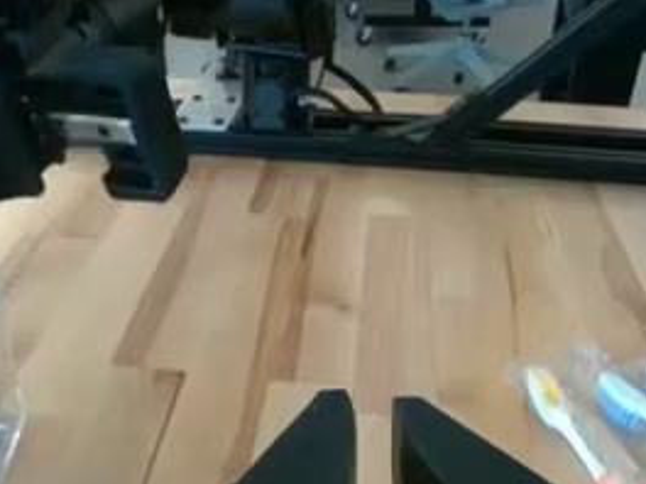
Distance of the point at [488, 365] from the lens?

Roughly 430mm.

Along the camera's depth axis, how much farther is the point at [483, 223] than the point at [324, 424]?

Roughly 477mm.

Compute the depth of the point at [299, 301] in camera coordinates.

Roughly 478mm.

